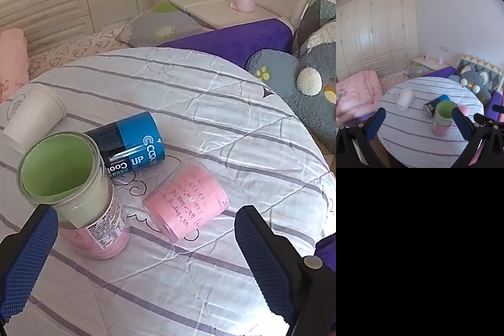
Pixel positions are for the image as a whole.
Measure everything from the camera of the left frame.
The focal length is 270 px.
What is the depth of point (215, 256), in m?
0.25
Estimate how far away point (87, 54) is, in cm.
149.0
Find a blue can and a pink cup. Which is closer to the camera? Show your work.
Blue can: at (130, 143), depth ≈ 30.4 cm
Pink cup: at (187, 200), depth ≈ 24.6 cm
Depths: 24.6 < 30.4
Closer to the camera: pink cup
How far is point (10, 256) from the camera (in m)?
0.07
